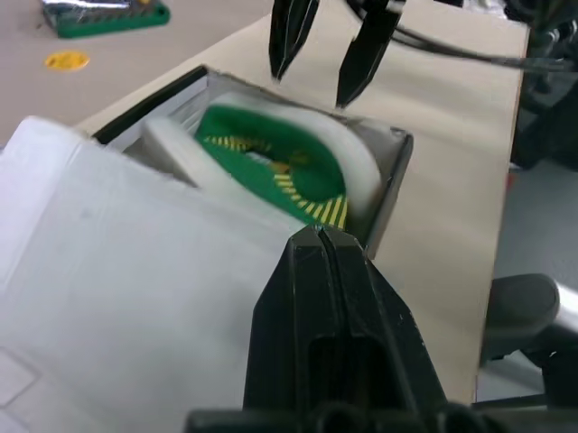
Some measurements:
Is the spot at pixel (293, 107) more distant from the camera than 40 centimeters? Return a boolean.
False
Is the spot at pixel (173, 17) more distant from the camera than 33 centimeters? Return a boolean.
True
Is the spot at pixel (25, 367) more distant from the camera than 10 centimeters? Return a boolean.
True
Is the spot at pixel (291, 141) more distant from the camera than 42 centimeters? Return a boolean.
False
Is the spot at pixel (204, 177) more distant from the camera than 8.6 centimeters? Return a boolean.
True
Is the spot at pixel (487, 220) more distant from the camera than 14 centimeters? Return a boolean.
True
